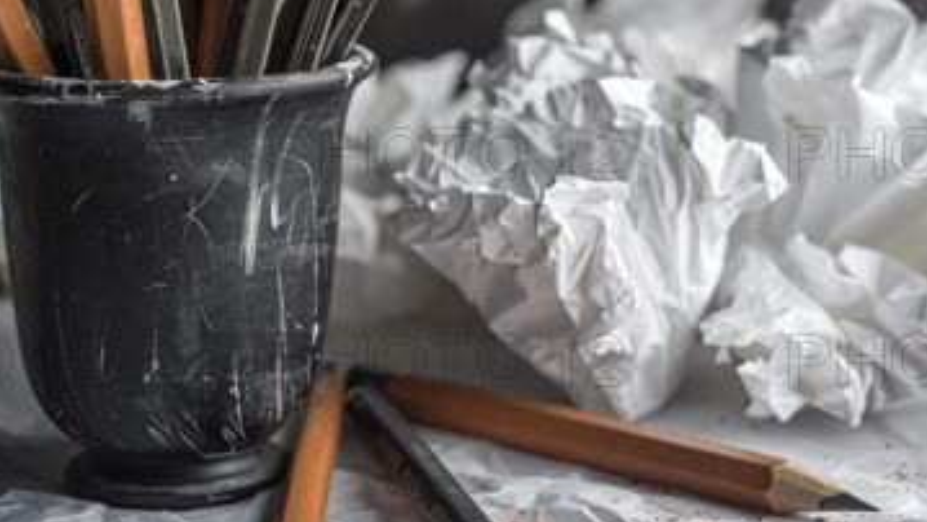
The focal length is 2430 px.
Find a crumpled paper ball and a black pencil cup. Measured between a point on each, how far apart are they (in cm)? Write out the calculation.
Crumpled paper ball: pixel (587, 215), depth ≈ 54.3 cm
Black pencil cup: pixel (171, 267), depth ≈ 50.3 cm
Offset in the image plane ≈ 8.8 cm
Depth offset = 54.3 − 50.3 = 4.0 cm
Distance = √(offset in the image plane² + depth offset²) = √(8.8² + 4.0²) = 9.7 cm
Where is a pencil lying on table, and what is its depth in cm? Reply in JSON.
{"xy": [618, 445], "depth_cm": 53.4}
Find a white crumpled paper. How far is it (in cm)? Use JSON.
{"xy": [915, 210], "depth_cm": 58.4}
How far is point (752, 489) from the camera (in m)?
0.51
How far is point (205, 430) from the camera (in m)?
0.52
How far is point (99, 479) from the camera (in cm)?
52.4
